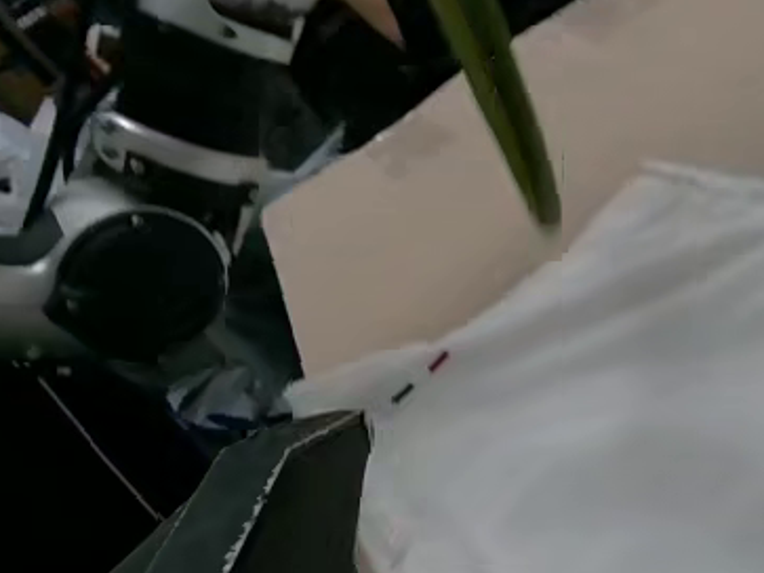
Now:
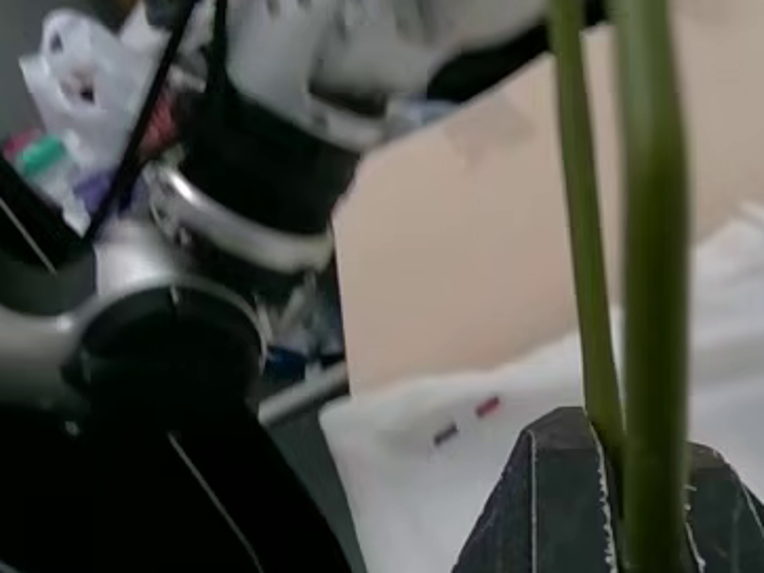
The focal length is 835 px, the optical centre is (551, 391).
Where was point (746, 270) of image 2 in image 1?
[654, 214]
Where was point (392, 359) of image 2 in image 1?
[343, 346]
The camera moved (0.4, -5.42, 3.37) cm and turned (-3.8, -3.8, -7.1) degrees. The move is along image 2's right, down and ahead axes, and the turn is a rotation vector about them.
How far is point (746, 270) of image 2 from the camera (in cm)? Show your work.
Same point in image 1: (654, 214)
Lens distortion: small
Corrected for the turn = (654, 214) rotated by (3.8, 3.8, 7.1) degrees = (738, 171)
Parallax in y = 171 - 270 = -99 px
Pixels from centre = 171 - 391 = -220 px
Depth = (focal length · move down - pixels from centre · move ahead) / parallax = (835 · (-5.42) - (-220) · 3.37) / (-99) = (-4525.7 - (-741.4)) / (-99) = -3784.3 / (-99) = 38.2 cm
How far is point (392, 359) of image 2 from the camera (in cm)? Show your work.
Same point in image 1: (343, 346)
Lens distortion: small
Corrected for the turn = (343, 346) rotated by (3.8, 3.8, 7.1) degrees = (410, 269)
Parallax in y = 269 - 359 = -90 px
Pixels from centre = 269 - 391 = -122 px
Depth = (focal length · move down - pixels from centre · move ahead) / parallax = (835 · (-5.42) - (-122) · 3.37) / (-90) = (-4525.7 - (-411.14)) / (-90) = -4114.56 / (-90) = 45.7 cm
